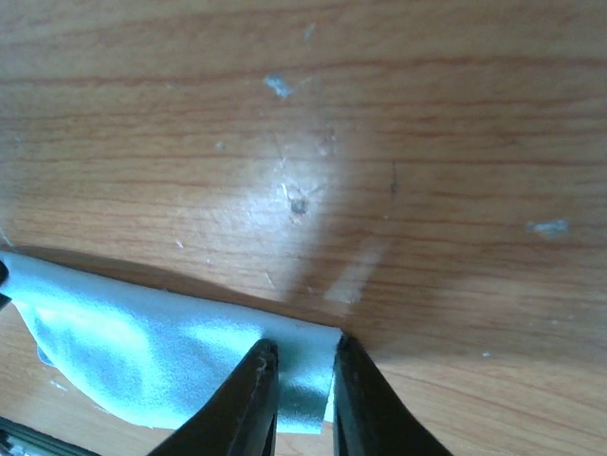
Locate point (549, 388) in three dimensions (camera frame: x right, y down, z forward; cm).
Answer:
(5.3, 3.5, 7.9)

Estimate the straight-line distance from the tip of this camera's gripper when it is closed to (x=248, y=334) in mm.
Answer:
17

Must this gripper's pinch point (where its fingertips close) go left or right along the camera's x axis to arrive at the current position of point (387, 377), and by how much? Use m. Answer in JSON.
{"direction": "right", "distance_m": 0.021}

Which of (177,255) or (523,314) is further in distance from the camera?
(177,255)

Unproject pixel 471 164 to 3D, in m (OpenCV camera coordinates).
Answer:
(0.026, -0.009, 0.056)

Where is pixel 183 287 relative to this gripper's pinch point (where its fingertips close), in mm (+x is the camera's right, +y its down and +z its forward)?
(-36, -15, 10)

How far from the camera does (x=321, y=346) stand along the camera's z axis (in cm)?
8.5

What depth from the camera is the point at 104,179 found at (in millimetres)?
88

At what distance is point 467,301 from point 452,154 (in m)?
0.032

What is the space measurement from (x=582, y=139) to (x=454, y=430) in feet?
0.286

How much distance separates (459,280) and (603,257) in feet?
0.073

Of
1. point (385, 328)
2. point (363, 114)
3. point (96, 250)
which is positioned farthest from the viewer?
point (96, 250)

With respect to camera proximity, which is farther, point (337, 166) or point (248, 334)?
point (248, 334)

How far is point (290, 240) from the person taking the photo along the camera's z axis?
79 mm

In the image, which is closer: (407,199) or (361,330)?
(407,199)

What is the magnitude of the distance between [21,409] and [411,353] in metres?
0.381

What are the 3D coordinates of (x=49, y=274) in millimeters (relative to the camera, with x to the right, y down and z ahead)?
(-83, 16, 120)

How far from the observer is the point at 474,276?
0.068 meters

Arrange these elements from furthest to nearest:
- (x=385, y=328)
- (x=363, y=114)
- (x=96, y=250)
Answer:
(x=96, y=250) > (x=385, y=328) > (x=363, y=114)

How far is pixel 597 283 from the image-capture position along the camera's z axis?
6.0 centimetres

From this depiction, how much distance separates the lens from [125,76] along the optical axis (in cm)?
6.8

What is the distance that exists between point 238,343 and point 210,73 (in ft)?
0.224

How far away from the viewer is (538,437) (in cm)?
9.1

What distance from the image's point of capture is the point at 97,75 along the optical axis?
70 mm

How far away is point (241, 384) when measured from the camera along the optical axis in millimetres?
68

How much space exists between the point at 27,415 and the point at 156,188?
374 mm

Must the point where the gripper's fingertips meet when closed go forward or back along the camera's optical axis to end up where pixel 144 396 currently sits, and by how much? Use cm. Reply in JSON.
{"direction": "forward", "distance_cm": 2.8}
